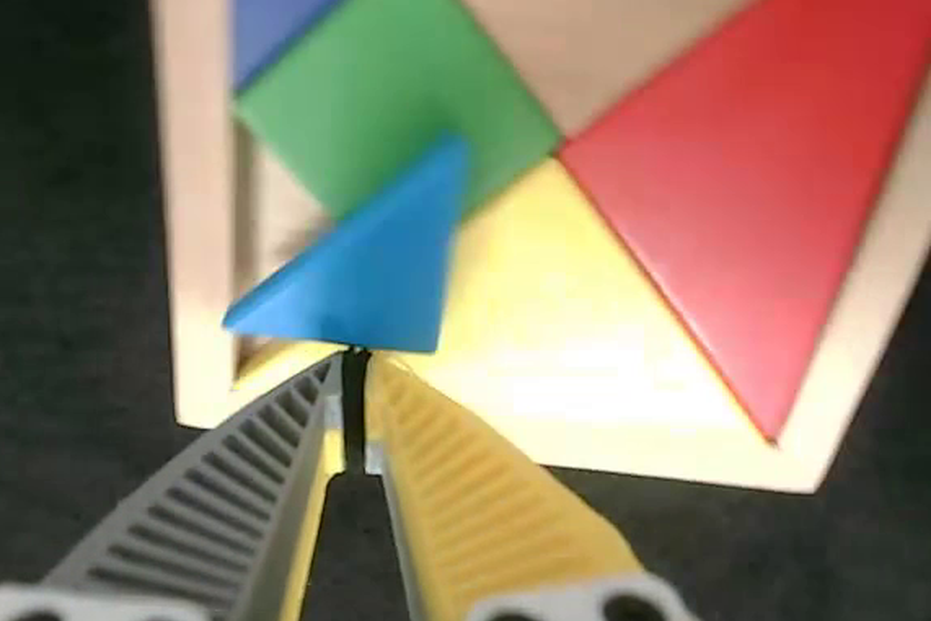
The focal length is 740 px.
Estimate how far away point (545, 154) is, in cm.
11.4
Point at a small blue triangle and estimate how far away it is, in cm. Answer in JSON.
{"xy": [369, 264], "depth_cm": 11.4}
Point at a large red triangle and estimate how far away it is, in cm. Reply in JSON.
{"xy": [752, 158], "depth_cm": 11.4}
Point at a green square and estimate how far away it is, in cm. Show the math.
Pixel: (395, 83)
Edges: (311, 194), (491, 38)
Span in the image = sqrt((491 - 311)**2 + (194 - 38)**2) = 238 px
True span ~ 3.6 cm
Depth = focal length * true span / span in the image = 740 * 3.6 / 238 = 11.2 cm
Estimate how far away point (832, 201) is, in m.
0.116
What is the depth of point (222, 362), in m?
0.135
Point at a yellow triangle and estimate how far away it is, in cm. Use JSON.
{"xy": [540, 305], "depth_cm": 12.7}
